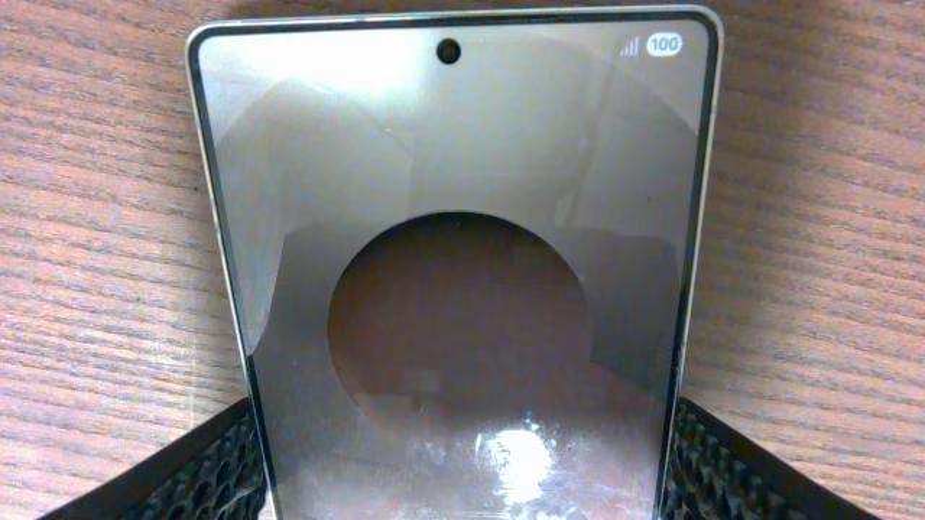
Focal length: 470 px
<question>How far is the phone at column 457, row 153 from my fingertips? Give it in cm. Just the number.</question>
<answer>5.4</answer>
